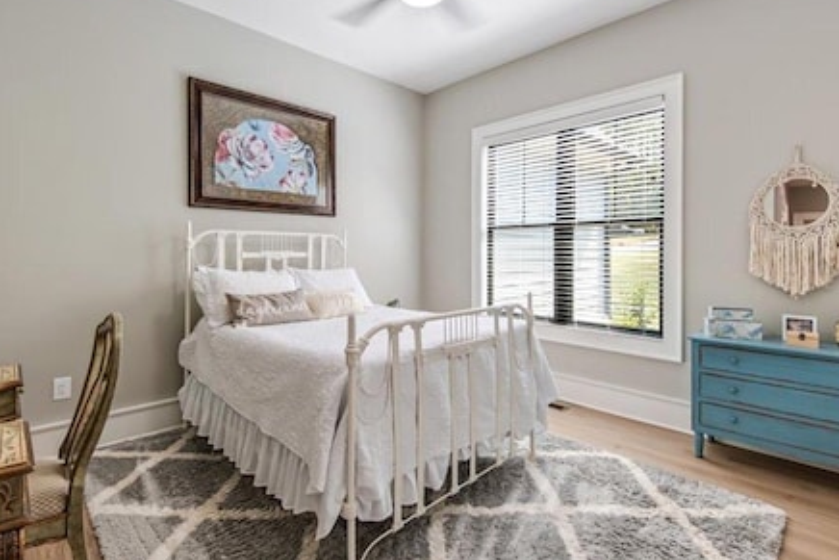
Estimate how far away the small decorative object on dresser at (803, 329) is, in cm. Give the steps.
Opposite edges: (782, 332), (818, 332)
Physical size ≈ 19.7 cm
Size in the image = 818 - 782 = 36 px
Focal length ≈ 470 px
Depth = focal length · physical size / size in the image = 470 · 19.7 / 36 = 257.2 cm
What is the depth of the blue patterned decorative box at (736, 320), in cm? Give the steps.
Opposite edges: (703, 321), (762, 324)
Physical size ≈ 33.4 cm
Size in the image = √((762 - 703)² + (324 - 321)²) = 59 px
Depth = focal length · physical size / size in the image = 470 · 33.4 / 59 = 266.1 cm
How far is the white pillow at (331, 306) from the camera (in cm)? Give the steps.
Opposite edges: (308, 306), (362, 303)
Physical size ≈ 36.5 cm
Size in the image = √((362 - 308)² + (306 - 303)²) = 54 px
Depth = focal length · physical size / size in the image = 470 · 36.5 / 54 = 317.7 cm
